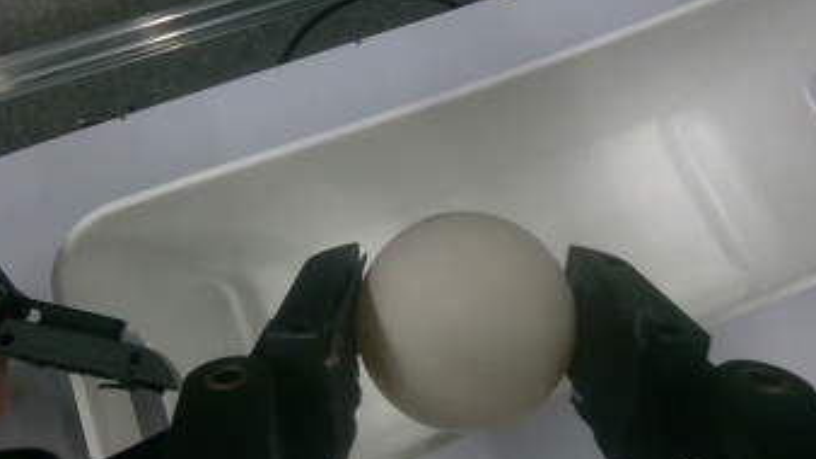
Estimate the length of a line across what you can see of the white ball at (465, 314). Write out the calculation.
Physical size ~ 4.1 cm
Opposite edges: (465, 211), (465, 431)
Size in pixels = 431 - 211 = 220 px
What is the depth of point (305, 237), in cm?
22.6
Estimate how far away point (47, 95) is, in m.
1.103
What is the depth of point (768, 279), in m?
0.234
